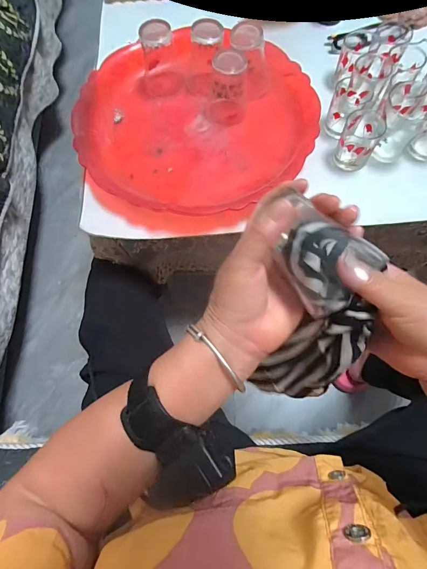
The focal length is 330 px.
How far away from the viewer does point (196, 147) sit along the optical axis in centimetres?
50.0

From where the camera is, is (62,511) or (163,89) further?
(163,89)

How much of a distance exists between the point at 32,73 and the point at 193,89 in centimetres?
72.9

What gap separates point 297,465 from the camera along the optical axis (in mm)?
334

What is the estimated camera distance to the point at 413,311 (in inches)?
8.92

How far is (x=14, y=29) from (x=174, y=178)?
0.856 m

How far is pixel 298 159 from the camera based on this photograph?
44.5 cm

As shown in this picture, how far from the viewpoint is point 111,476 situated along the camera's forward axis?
0.251m

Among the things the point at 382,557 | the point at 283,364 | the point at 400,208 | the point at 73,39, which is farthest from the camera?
the point at 73,39

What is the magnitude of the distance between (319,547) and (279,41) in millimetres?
711

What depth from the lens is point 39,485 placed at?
248 millimetres

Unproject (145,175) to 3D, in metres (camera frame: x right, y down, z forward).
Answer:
(-0.098, -0.158, 0.479)

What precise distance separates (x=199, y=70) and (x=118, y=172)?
0.700 ft

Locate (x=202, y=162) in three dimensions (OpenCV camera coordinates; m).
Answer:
(-0.016, -0.180, 0.490)

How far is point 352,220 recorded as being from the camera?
23.8 cm

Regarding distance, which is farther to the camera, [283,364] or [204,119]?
[204,119]

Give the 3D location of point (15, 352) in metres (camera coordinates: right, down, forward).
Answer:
(-0.527, 0.182, 0.884)

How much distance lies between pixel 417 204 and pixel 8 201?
794 mm

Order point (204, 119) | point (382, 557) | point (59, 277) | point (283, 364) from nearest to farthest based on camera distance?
1. point (382, 557)
2. point (283, 364)
3. point (204, 119)
4. point (59, 277)

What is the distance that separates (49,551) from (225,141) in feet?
1.625

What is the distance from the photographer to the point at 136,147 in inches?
19.76

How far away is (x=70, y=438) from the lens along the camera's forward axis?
25.6 cm

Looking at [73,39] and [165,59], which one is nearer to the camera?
[165,59]
